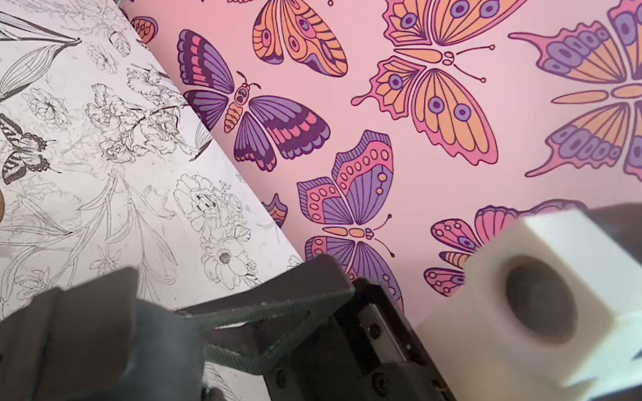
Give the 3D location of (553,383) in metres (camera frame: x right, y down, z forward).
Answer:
(0.057, 0.045, 0.135)

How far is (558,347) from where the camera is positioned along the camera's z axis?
0.427 feet

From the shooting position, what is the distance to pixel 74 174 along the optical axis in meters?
0.42

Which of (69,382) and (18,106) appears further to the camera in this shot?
(18,106)

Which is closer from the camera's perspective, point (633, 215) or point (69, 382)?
point (69, 382)

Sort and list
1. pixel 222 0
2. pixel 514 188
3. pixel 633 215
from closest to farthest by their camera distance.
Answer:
pixel 633 215, pixel 514 188, pixel 222 0

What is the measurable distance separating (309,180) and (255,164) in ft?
0.33

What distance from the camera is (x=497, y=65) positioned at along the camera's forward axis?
60.0 cm

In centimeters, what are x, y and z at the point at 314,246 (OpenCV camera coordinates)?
(-1.9, 7.3, 74.0)

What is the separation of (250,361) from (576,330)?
123mm

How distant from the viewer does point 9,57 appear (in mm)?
428

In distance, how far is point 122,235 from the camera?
16.96 inches

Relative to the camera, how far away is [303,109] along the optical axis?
689 mm

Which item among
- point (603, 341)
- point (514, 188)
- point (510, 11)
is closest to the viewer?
point (603, 341)

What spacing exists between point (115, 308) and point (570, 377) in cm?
11.5

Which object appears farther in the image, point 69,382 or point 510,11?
point 510,11

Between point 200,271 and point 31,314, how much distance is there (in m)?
0.44

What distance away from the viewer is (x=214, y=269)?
0.53 m

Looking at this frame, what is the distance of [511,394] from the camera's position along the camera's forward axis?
0.14 meters

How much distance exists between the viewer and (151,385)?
0.07 meters

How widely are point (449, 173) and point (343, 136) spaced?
0.15 meters

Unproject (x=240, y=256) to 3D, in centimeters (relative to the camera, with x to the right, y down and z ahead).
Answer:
(-11.5, 7.4, 58.2)

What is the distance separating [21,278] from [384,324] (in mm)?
309
